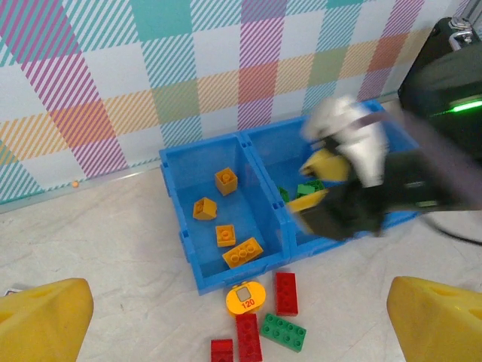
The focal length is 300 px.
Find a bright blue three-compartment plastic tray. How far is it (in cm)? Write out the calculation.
Location: (253, 211)
Edge pixels: (228, 134), (271, 269)
Apparent span = √((271 - 228)² + (269 - 134)²) = 142 px
Actual span ≈ 24.8 cm
Distance from the camera = focal length · actual span / apparent span = 300 · 24.8 / 142 = 52.4 cm
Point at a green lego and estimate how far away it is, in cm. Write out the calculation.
Location: (276, 329)
Edge pixels: (263, 323), (302, 341)
Apparent span = √((302 - 263)² + (341 - 323)²) = 43 px
Actual span ≈ 6.2 cm
Distance from the camera = focal length · actual span / apparent span = 300 · 6.2 / 43 = 43.3 cm
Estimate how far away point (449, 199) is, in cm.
23.4
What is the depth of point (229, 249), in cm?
53.2
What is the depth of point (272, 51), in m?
0.58
